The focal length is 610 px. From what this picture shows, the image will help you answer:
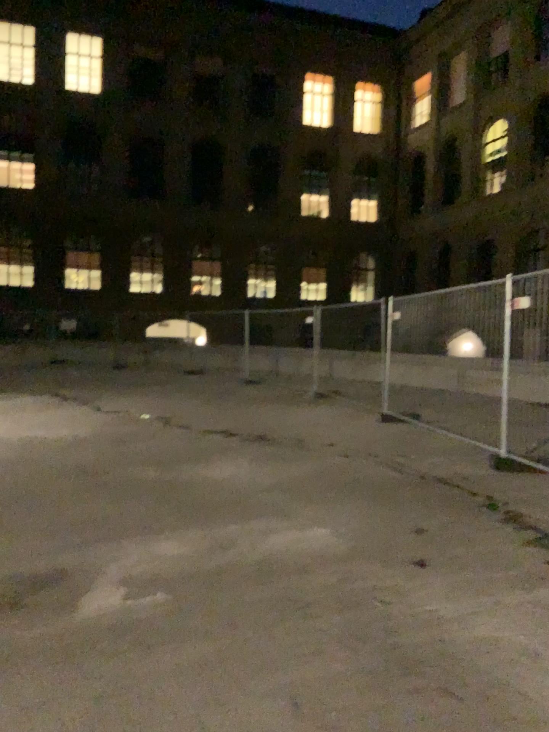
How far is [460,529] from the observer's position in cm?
413

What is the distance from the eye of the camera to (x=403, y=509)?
457cm

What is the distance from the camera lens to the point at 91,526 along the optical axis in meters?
4.06

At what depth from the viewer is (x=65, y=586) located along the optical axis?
3100mm

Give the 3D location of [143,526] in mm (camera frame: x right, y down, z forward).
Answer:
(-867, 1118, 4074)

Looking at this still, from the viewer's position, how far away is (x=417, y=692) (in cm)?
217

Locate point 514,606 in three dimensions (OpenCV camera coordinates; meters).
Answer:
(1.15, 1.18, 2.93)

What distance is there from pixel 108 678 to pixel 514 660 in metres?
1.56

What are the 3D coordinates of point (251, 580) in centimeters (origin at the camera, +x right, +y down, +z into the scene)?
(-11, 115, 318)

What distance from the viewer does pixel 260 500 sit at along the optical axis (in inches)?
187

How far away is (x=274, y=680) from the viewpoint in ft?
7.36

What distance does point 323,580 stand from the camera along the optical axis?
3189 millimetres

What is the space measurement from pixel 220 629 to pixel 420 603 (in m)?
0.97

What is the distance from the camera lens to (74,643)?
2.51 metres
